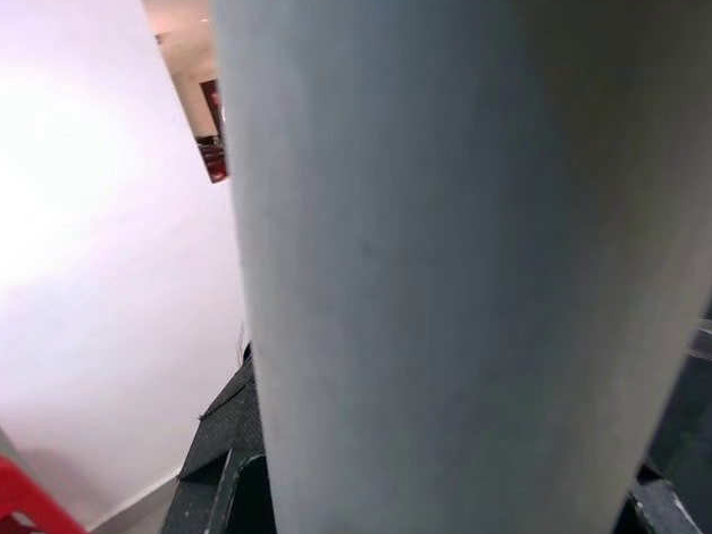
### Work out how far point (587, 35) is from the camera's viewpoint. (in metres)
0.04 metres

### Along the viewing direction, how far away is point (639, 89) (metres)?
0.04 metres

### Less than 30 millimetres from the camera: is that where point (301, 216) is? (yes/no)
no

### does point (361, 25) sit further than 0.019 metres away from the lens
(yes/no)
yes

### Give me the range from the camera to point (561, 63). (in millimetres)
42 millimetres

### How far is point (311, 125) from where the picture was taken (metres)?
0.05 metres

